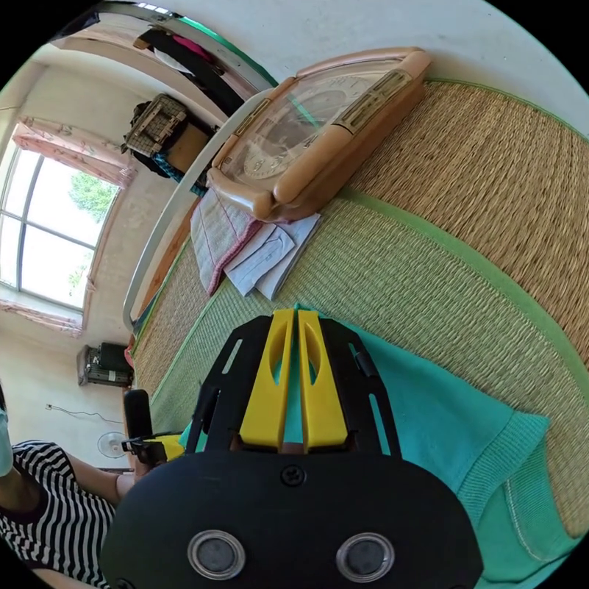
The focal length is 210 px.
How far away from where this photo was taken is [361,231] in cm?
22.9

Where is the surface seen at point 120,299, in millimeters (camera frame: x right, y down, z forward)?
(-2754, 2, 2588)

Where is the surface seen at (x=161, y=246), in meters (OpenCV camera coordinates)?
(-1.866, -0.715, 2.544)

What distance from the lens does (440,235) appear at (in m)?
0.169

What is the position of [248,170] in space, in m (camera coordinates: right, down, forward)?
(-0.095, -0.260, 0.386)

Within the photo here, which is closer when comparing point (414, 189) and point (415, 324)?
point (415, 324)

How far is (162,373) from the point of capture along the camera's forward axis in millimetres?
482

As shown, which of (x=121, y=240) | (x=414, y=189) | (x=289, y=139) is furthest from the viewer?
(x=121, y=240)

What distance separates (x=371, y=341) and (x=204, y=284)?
0.362 meters

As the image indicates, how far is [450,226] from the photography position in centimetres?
16.6

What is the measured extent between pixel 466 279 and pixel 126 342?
4288 millimetres

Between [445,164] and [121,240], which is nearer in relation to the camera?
[445,164]

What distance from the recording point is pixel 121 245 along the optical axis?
2244 millimetres

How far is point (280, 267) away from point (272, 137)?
0.323 metres

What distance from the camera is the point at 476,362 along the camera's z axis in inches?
4.85

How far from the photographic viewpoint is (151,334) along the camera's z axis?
620mm

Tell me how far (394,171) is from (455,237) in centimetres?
12.1

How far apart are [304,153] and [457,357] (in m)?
0.259

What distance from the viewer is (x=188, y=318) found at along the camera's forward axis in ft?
1.487

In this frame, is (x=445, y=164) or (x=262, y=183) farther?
(x=262, y=183)

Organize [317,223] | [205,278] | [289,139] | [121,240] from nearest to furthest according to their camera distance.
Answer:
[317,223] < [289,139] < [205,278] < [121,240]

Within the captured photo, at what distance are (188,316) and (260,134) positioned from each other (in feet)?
1.543

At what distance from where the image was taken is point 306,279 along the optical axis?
10.21 inches
